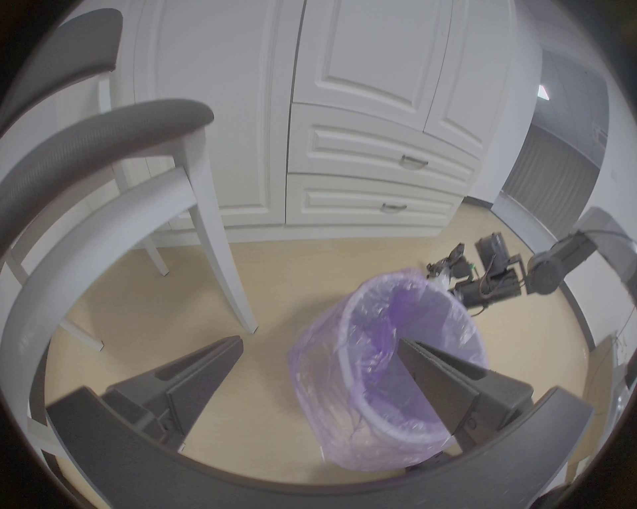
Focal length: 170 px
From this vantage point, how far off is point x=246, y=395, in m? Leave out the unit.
0.283
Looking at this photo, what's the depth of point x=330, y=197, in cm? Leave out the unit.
53.4
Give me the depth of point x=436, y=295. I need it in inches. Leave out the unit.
9.7
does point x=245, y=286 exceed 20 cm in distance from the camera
Yes
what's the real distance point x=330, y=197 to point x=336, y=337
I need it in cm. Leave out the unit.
45.0
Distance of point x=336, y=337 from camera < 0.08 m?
No
